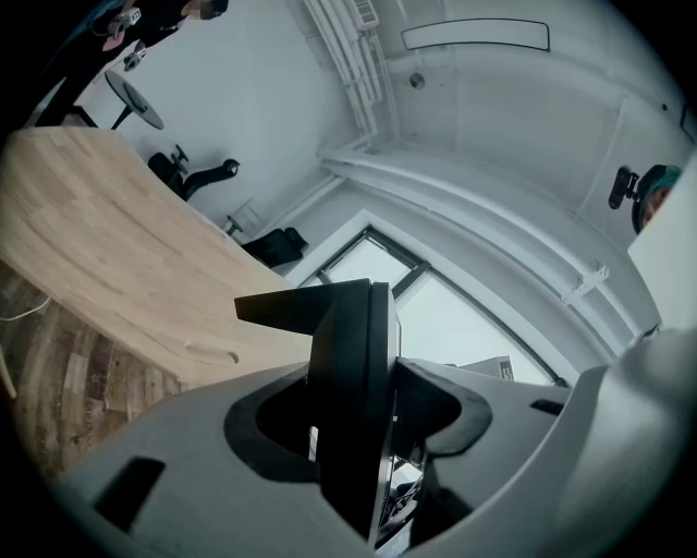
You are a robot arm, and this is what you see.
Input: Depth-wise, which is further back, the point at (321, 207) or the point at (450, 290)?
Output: The point at (321, 207).
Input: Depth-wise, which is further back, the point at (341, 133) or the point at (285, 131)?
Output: The point at (341, 133).
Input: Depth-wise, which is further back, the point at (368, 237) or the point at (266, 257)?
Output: The point at (368, 237).
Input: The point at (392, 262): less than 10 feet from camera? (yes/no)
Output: Yes.
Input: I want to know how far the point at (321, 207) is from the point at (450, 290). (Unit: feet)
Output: 6.2 feet.
